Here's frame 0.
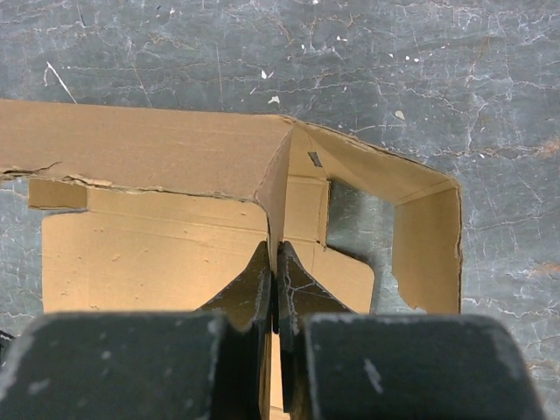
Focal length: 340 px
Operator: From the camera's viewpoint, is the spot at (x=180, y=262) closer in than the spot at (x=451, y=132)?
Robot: no
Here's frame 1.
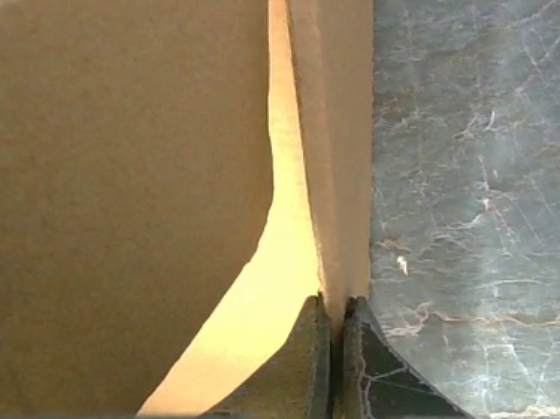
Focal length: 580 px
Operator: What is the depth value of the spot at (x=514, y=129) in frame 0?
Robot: about 27.4 centimeters
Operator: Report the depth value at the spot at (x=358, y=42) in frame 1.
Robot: about 14.3 centimeters
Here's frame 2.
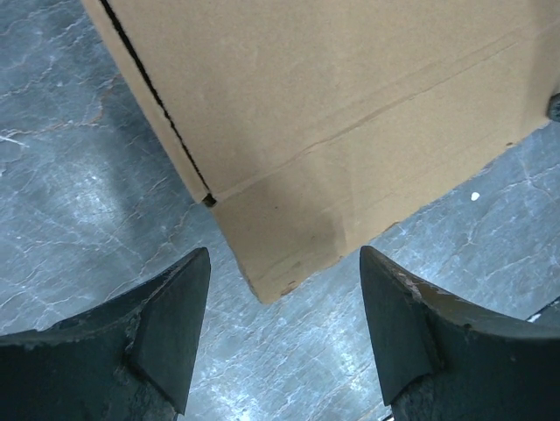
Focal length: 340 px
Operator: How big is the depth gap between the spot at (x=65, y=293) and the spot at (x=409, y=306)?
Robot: about 8.0 centimeters
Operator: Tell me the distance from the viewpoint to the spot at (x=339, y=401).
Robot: about 25.6 centimeters
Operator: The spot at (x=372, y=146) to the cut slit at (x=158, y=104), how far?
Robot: about 8.5 centimeters
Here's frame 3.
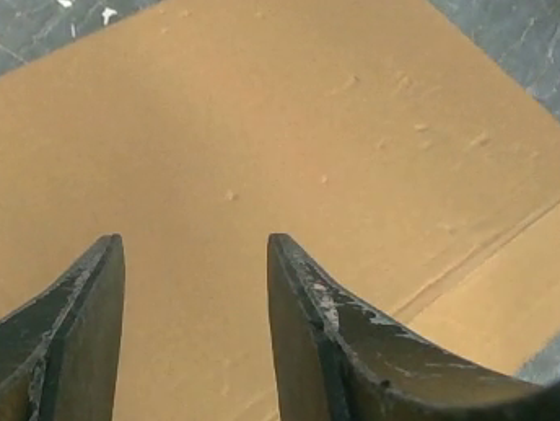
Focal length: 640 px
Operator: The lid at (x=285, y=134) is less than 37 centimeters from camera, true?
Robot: yes
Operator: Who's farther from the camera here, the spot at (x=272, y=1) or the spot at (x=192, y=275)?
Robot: the spot at (x=272, y=1)
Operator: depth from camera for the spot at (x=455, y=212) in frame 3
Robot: about 28.8 centimeters
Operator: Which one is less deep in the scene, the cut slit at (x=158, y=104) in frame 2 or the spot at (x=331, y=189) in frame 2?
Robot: the cut slit at (x=158, y=104) in frame 2
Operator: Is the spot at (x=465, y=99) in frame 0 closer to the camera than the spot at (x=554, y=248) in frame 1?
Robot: no
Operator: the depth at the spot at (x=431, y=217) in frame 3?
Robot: about 28.6 centimeters
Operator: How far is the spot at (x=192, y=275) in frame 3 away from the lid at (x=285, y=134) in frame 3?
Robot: about 7.7 centimeters
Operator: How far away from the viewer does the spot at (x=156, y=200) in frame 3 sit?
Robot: about 27.1 centimeters
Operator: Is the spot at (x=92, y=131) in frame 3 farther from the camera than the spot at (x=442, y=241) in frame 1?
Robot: yes
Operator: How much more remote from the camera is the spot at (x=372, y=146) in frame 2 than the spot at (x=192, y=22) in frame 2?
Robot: about 4.4 centimeters
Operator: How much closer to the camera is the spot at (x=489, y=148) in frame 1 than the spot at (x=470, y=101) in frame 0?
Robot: 12.0 centimeters
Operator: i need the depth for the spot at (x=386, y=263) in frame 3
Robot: about 27.7 centimeters
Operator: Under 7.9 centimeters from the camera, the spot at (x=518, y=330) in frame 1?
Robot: no
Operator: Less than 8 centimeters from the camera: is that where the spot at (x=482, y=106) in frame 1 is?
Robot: no
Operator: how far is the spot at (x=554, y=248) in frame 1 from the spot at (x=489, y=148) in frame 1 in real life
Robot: about 3.5 centimeters
